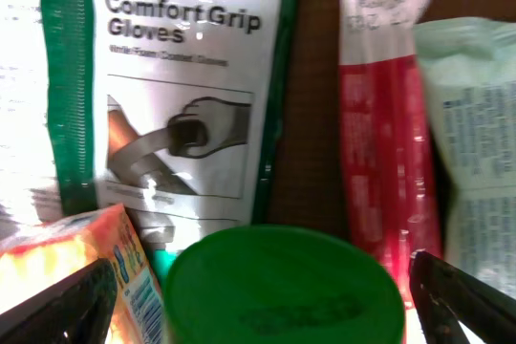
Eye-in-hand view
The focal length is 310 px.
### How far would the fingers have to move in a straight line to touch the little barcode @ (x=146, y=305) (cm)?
4.5 centimeters

